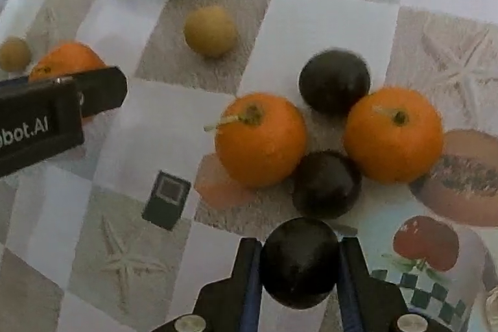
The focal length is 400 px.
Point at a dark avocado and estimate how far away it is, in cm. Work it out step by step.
Location: (334, 78)
Opposite edges: (308, 105), (359, 56)
Size in pixels = sqrt((359 - 308)**2 + (105 - 56)**2) = 71 px
Actual size ~ 2.9 cm
Depth = focal length * actual size / size in pixels = 400 * 2.9 / 71 = 16.3 cm
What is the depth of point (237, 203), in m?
0.171
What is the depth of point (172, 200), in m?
0.179
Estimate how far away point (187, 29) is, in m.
0.182
